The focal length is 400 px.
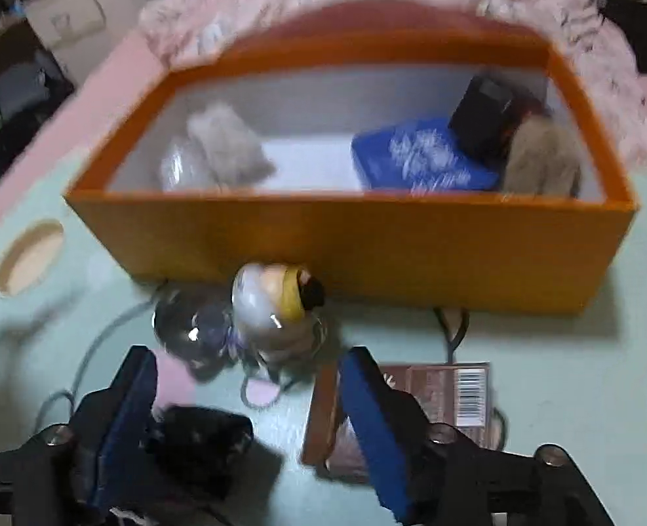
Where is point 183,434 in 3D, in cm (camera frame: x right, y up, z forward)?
(-4.0, -5.2, 10.8)

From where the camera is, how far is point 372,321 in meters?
0.17

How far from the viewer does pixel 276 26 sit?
0.938 ft

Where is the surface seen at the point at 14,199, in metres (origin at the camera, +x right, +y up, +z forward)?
(-0.622, 0.131, 0.638)

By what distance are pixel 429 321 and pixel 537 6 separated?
72.7 centimetres

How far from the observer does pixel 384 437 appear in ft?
0.27

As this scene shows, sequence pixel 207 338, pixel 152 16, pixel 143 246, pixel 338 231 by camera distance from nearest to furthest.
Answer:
pixel 338 231, pixel 207 338, pixel 143 246, pixel 152 16

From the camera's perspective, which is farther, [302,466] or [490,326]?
[490,326]

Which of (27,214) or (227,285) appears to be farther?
(27,214)

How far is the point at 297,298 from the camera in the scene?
0.469ft

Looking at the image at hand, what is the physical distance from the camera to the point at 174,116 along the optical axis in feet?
0.79

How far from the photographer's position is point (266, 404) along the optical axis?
0.510 ft

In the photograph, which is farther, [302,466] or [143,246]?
[143,246]

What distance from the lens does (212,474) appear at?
10.9 cm

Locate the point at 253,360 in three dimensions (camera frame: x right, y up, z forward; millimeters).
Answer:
(-29, -42, 169)

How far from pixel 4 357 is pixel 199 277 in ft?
0.49

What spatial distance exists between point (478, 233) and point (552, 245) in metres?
0.03

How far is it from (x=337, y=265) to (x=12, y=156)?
5.726ft

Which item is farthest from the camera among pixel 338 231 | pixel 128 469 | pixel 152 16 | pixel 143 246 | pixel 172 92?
pixel 152 16

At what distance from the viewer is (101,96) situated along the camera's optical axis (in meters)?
0.80

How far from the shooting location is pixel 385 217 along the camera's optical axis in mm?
124

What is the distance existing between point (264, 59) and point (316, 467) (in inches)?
8.34

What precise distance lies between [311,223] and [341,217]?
0.038 feet
